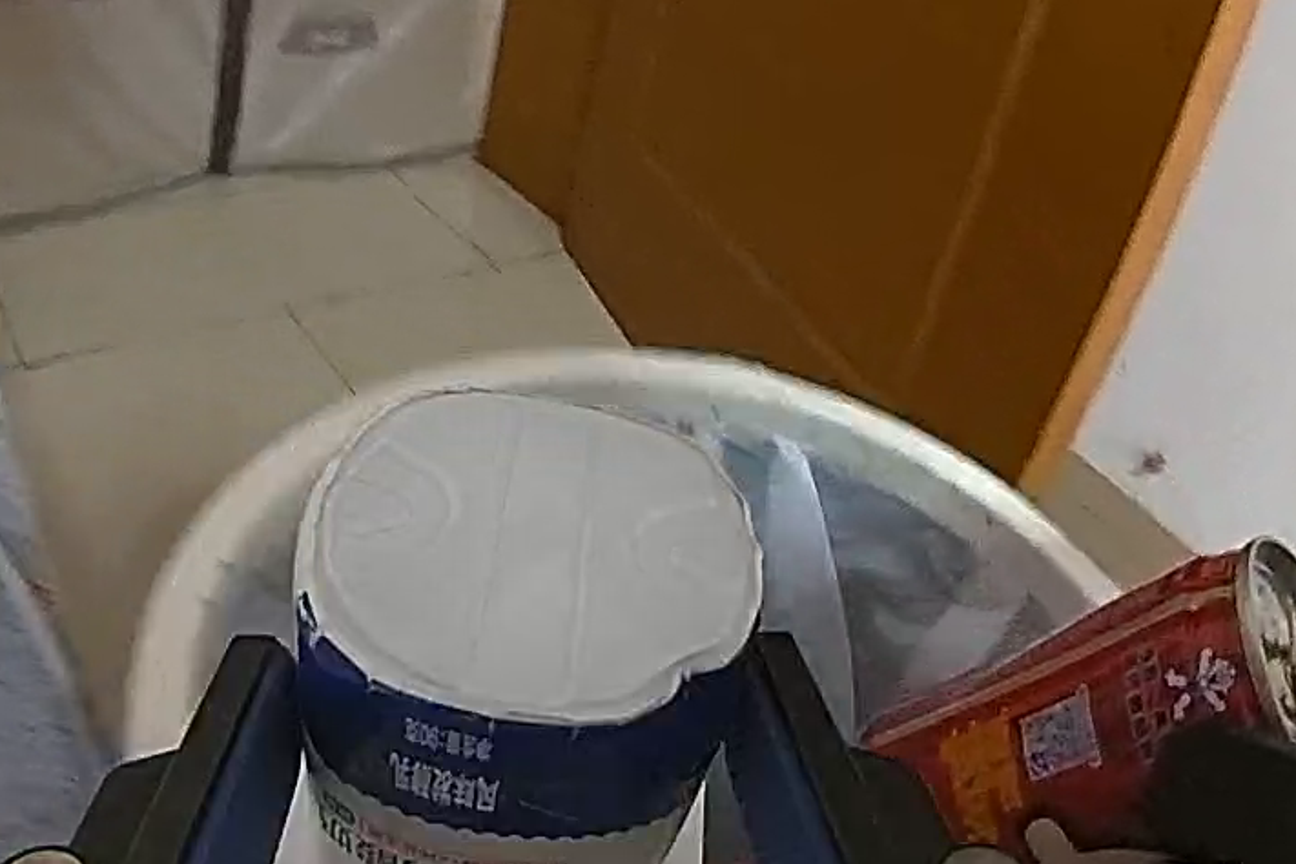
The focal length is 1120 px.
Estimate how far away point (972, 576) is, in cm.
29.4
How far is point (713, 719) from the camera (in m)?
0.11
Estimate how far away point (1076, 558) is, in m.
0.27
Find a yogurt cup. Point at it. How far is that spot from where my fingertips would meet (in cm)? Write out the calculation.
Where the fingertips would meet: pixel (516, 659), depth ~ 13.1 cm
Yogurt cup: pixel (525, 586), depth ~ 10.7 cm
Forward = object depth - fingertip depth = 10.7 - 13.1 = -2.4 cm
Right of the fingertips ~ 0.1 cm
Down from the fingertips ~ -1.4 cm
Distance = sqrt(forward**2 + right**2 + down**2) = sqrt((-2.4)**2 + 0.1**2 + (-1.4)**2) = 2.8 cm
